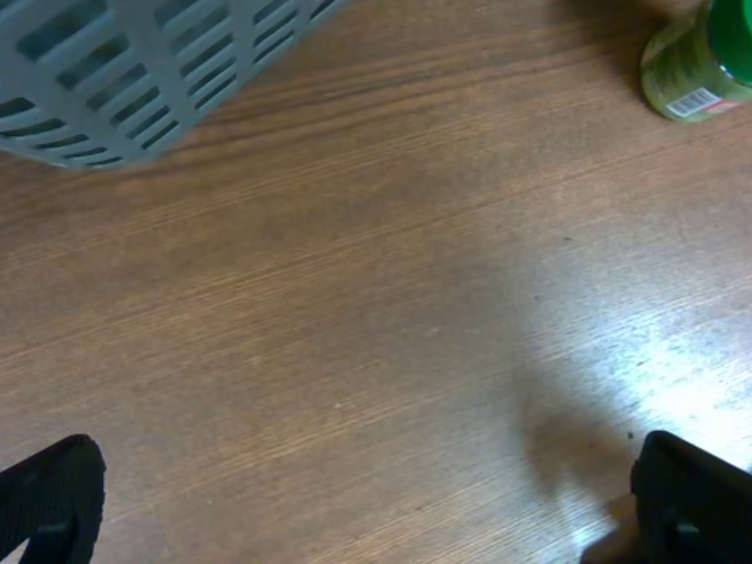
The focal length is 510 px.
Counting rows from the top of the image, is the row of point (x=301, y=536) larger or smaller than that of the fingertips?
Larger
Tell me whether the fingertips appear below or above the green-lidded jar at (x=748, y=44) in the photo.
Below
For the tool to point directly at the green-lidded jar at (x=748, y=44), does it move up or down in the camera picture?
Up
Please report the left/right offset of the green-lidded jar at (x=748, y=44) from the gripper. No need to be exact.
Right: 188 millimeters
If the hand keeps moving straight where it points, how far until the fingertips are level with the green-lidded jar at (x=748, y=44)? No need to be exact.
221 millimeters
